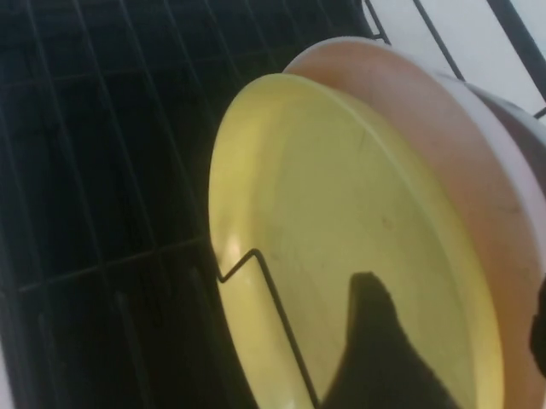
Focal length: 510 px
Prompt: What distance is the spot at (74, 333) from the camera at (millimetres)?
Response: Its depth is about 274 mm.

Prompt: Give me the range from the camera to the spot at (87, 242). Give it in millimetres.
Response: It's about 295 mm away.

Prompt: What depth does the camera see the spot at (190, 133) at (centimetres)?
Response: It's 34.2 cm away.

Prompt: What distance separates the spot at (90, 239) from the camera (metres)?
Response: Around 0.297 m.

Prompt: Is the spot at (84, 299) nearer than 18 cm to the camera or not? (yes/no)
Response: No.

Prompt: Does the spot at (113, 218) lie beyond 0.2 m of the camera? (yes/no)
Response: Yes.

